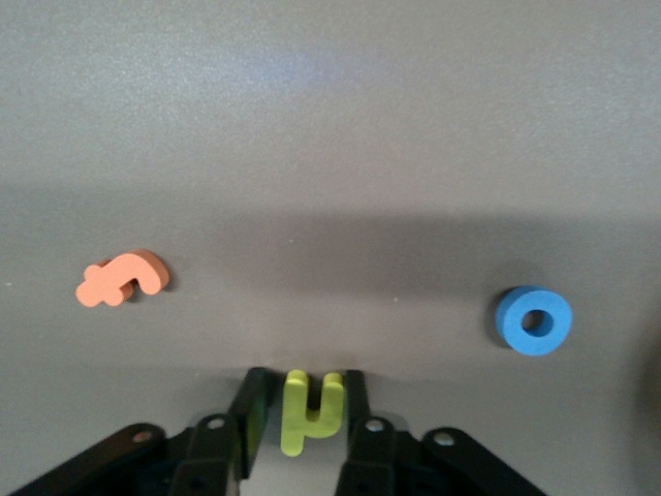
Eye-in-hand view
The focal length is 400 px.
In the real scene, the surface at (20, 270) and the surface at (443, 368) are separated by 16.5 centimeters, point to point.
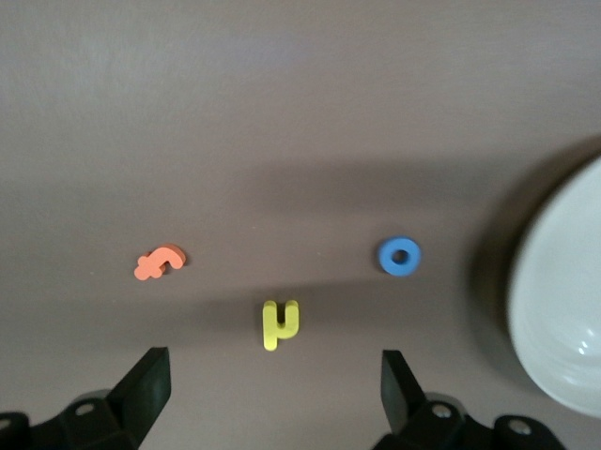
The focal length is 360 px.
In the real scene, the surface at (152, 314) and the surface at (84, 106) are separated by 13.4 centimeters, point to point.
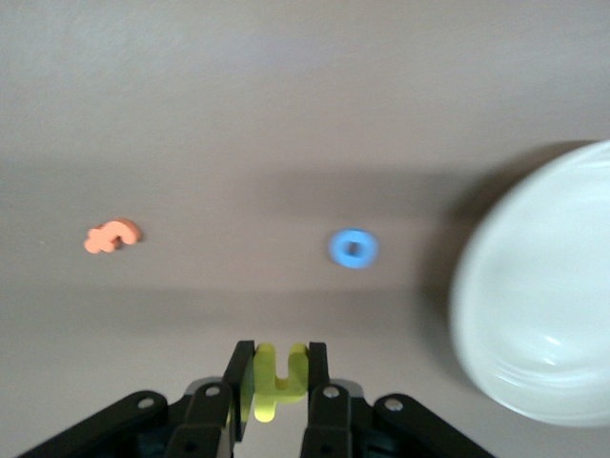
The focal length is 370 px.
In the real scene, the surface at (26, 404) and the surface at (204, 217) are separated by 19.8 centimeters, point to point.
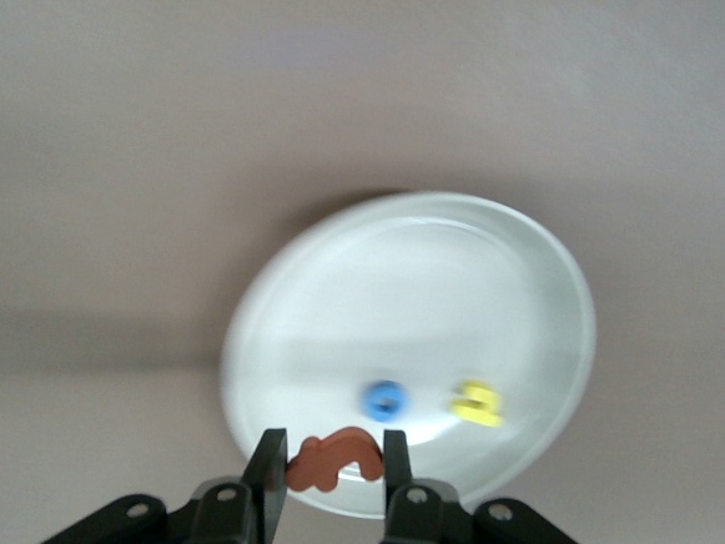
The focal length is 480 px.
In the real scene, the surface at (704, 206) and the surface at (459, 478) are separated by 21.8 centimeters, point to point.
